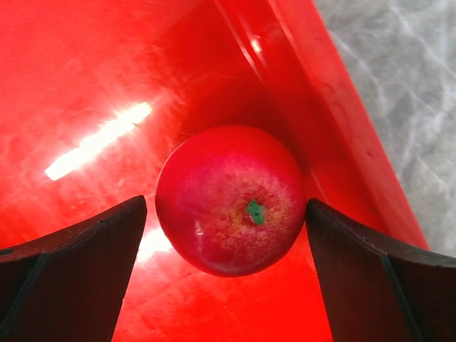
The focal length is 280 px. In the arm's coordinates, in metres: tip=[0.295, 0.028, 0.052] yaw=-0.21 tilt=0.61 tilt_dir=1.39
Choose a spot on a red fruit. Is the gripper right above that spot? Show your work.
Red fruit: at (230, 196)
Spot straight below the gripper: (223, 204)
Gap right in the image ≈ 0.005 m
Gap up in the image ≈ 0.014 m
Image right, in the arm's axes = (cos(yaw), sin(yaw)) = (cos(-0.21), sin(-0.21)) = (0.978, -0.208)
Image up, in the arm's axes = (-sin(yaw), cos(yaw)) = (0.208, 0.978)
Move = gap right × image right + gap up × image up = 0.005 × (0.978, -0.208) + 0.014 × (0.208, 0.978) = (0.008, 0.013) m
Target = tip + move = (0.295, 0.028) + (0.008, 0.013) = (0.303, 0.041) m
Distance to move = √(0.008² + 0.013²) = 0.015 m
Lined up (within 0.02 m)? 0.015 < 0.02, so yes
